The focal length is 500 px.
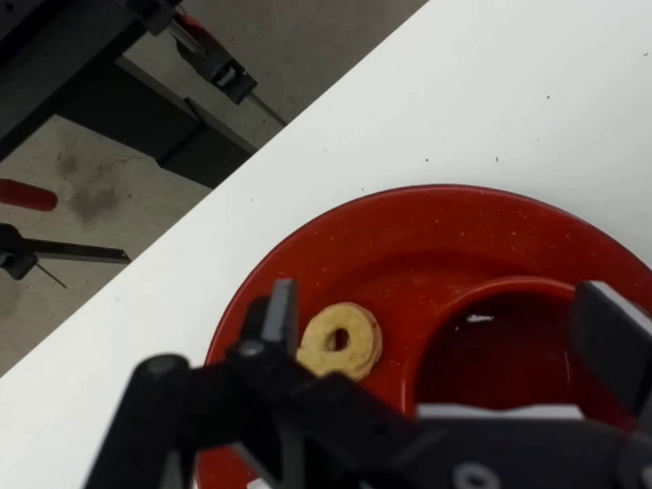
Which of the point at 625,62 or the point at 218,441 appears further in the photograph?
the point at 625,62

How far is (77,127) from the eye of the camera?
1.411m

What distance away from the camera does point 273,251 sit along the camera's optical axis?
26.7cm

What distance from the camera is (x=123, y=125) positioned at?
0.513 meters

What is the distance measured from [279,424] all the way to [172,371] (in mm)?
25

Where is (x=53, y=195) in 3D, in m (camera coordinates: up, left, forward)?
(0.047, 0.261, 0.485)

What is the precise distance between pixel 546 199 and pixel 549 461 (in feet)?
0.672

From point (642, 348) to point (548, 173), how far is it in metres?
0.158

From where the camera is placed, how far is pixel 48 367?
318 mm

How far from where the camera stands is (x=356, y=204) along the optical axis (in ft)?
0.857

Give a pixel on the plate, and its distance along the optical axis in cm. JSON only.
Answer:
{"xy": [446, 217], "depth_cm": 25.8}

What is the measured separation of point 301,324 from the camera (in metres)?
0.274

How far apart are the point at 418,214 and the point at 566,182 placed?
0.081m

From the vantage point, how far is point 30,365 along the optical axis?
0.321 m

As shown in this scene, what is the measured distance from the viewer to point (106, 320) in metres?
0.312

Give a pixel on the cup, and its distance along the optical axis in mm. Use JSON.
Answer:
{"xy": [487, 339], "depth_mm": 254}

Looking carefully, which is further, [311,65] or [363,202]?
[311,65]

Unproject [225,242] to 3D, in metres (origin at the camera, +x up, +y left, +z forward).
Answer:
(0.001, 0.060, 0.299)

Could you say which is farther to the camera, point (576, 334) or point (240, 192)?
point (240, 192)
